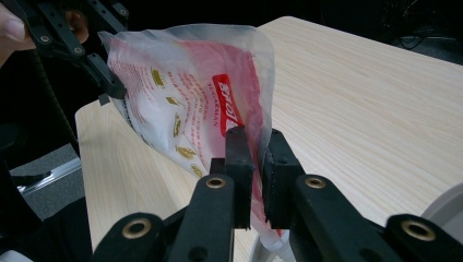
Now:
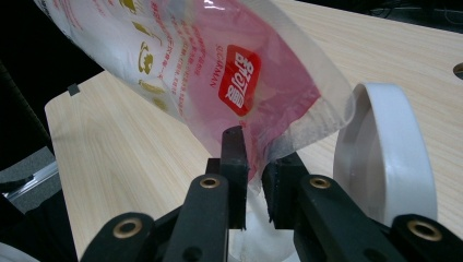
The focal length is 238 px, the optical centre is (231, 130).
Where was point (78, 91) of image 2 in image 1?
[108, 101]
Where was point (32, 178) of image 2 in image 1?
[49, 174]
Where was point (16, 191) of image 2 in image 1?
[33, 186]
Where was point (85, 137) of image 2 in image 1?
[111, 150]
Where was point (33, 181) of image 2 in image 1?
[50, 177]
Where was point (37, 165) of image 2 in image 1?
[56, 161]
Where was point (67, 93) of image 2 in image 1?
[97, 102]
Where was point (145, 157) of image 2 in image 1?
[171, 181]
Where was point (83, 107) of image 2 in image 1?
[111, 118]
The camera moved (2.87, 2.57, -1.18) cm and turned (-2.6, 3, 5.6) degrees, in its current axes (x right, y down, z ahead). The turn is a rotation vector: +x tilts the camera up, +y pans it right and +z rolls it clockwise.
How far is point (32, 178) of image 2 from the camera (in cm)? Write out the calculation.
Match in image 1: (49, 174)
Lens distortion: small
With the camera's turn undone = (49, 174) rotated by (2.6, -3, -5.6) degrees = (35, 183)
Disparity in y = 183 - 178 = 5 px, too small to triangulate
Estimated depth ≈ 122.5 cm
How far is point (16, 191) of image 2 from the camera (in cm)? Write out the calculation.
Match in image 1: (33, 186)
Lens distortion: small
With the camera's turn undone = (33, 186) rotated by (2.6, -3, -5.6) degrees = (20, 197)
Disparity in y = 197 - 191 = 6 px, too small to triangulate
Estimated depth ≈ 119.4 cm
